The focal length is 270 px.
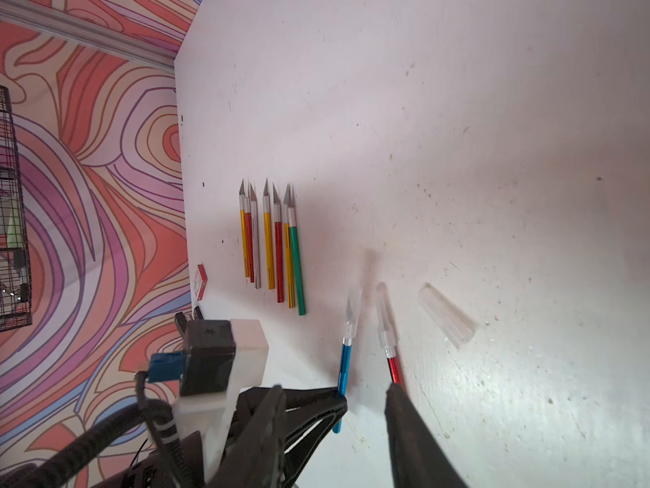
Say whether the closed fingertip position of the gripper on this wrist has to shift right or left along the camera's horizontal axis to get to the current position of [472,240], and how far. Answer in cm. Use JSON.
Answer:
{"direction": "right", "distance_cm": 8.9}

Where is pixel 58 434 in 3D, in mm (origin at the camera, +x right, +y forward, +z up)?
(-546, 587, -366)

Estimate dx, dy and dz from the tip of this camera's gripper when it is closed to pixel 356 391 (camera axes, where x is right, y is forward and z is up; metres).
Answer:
(0.026, 0.164, -0.081)

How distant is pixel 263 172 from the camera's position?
37.3 cm

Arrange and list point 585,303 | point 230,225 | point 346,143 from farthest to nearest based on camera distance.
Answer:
point 230,225, point 346,143, point 585,303

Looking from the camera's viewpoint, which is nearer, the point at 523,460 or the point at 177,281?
the point at 523,460

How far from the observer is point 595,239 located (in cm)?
12.6

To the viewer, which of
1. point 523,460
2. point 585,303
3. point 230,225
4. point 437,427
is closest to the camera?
point 585,303

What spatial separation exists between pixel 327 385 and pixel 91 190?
0.662 meters

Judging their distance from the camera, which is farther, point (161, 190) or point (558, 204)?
point (161, 190)

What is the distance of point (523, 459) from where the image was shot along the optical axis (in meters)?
0.155

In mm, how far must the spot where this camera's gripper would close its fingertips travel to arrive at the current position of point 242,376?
99

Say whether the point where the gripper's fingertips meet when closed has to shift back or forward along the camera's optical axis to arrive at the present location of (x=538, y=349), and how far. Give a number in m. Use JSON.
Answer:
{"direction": "forward", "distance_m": 0.051}

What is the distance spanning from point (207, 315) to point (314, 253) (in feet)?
1.305

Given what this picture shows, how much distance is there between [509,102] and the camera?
0.492 feet

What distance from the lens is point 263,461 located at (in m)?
0.064

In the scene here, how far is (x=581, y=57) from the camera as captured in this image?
0.126 m

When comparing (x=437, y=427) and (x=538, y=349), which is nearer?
(x=538, y=349)

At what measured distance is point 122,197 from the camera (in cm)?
65.8

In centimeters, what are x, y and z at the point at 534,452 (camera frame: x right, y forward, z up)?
(12.0, 15.0, -11.1)

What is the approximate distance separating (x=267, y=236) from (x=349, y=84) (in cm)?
19.9

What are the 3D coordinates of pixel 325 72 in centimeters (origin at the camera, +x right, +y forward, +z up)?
(0.1, 26.7, 15.6)

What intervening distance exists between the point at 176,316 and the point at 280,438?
2.034 feet

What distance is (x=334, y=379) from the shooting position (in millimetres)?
283

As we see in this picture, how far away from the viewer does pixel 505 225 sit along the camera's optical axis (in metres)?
0.155

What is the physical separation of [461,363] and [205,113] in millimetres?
563

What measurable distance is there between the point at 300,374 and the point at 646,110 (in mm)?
342
